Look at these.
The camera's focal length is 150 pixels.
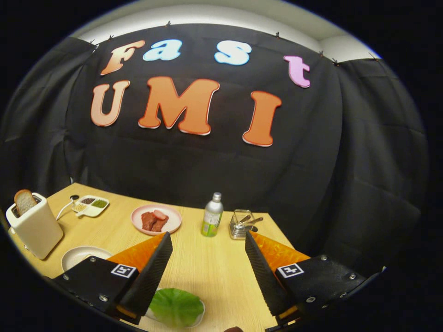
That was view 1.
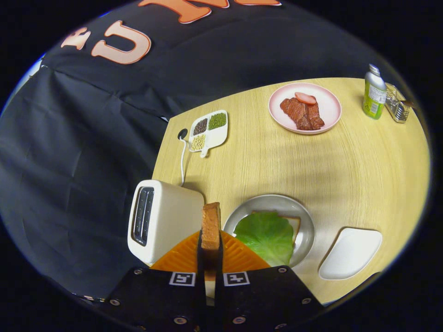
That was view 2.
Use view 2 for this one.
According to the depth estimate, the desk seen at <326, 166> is 27 cm from the camera.
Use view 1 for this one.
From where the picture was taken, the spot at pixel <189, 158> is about 75 cm away.
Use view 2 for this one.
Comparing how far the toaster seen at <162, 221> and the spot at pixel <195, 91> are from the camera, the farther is the spot at pixel <195, 91>.
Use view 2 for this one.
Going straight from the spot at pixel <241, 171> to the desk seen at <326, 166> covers 21 cm.
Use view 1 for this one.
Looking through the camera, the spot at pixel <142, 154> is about 73 cm away.
